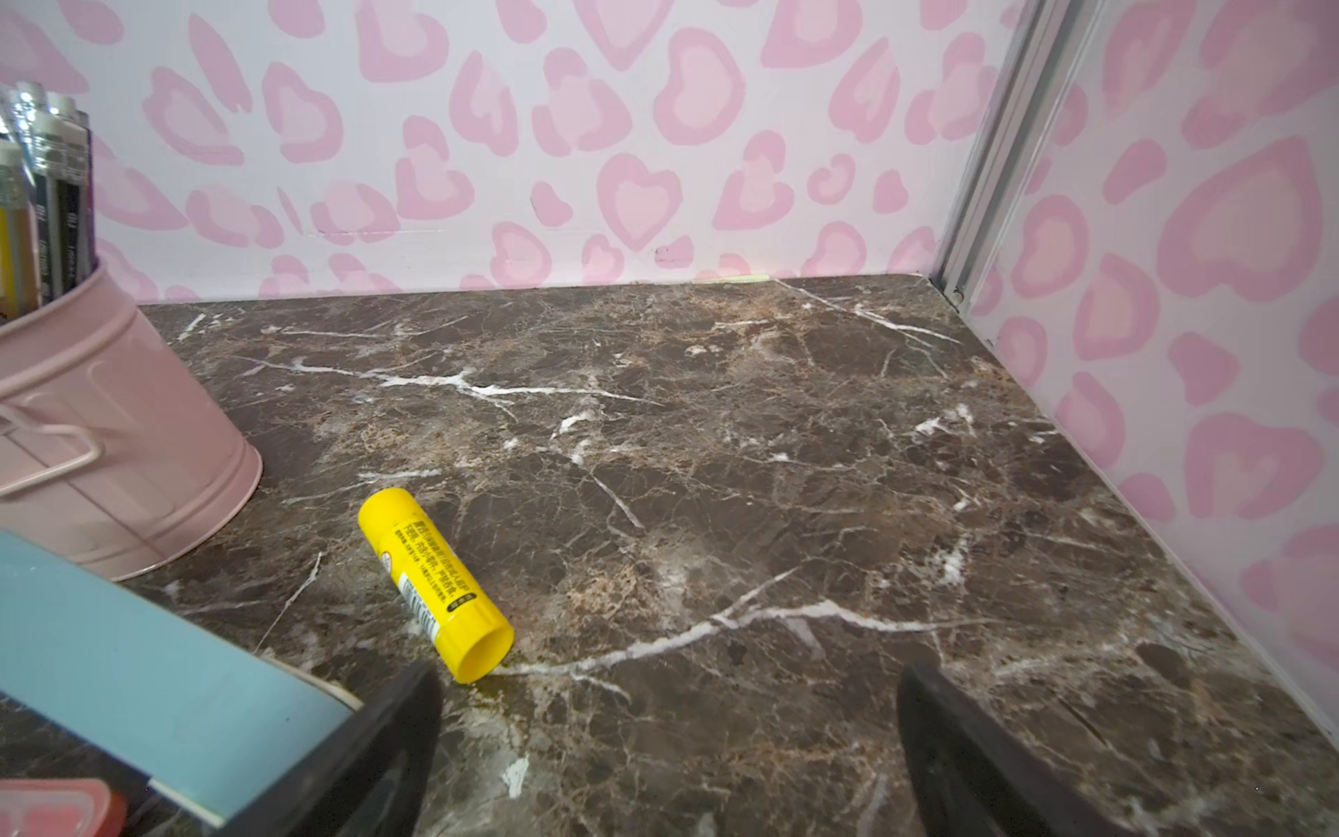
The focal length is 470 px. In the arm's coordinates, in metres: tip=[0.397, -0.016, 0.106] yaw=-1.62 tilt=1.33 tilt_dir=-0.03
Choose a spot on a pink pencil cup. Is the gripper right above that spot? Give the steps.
Pink pencil cup: at (127, 463)
Going straight down, the gripper lands at: (678, 816)
Error right in the picture ≈ -0.238 m
Error up in the picture ≈ 0.101 m
Picture right, in the arm's axes = (cos(yaw), sin(yaw)) = (cos(-1.62), sin(-1.62)) = (-0.049, -0.999)
Picture up, in the arm's axes = (-sin(yaw), cos(yaw)) = (0.999, -0.049)
Move = error right · picture right + error up · picture up = -0.238 · (-0.049, -0.999) + 0.101 · (0.999, -0.049) = (0.113, 0.233) m
Target = tip + move = (0.397, -0.016) + (0.113, 0.233) = (0.510, 0.217) m
Distance to move = √(0.113² + 0.233²) = 0.259 m
Lined up (within 0.02 m)? 0.259 ≥ 0.02, so no
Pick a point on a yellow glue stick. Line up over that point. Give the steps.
Yellow glue stick: at (471, 635)
Going straight down, the gripper lands at: (678, 816)
Error right in the picture ≈ -0.078 m
Error up in the picture ≈ 0.045 m
Picture right, in the arm's axes = (cos(yaw), sin(yaw)) = (cos(-1.62), sin(-1.62)) = (-0.049, -0.999)
Picture up, in the arm's axes = (-sin(yaw), cos(yaw)) = (0.999, -0.049)
Move = error right · picture right + error up · picture up = -0.078 · (-0.049, -0.999) + 0.045 · (0.999, -0.049) = (0.049, 0.076) m
Target = tip + move = (0.397, -0.016) + (0.049, 0.076) = (0.446, 0.060) m
Distance to move = √(0.049² + 0.076²) = 0.090 m
Lined up already (within 0.02 m)? 0.090 ≥ 0.02, so no
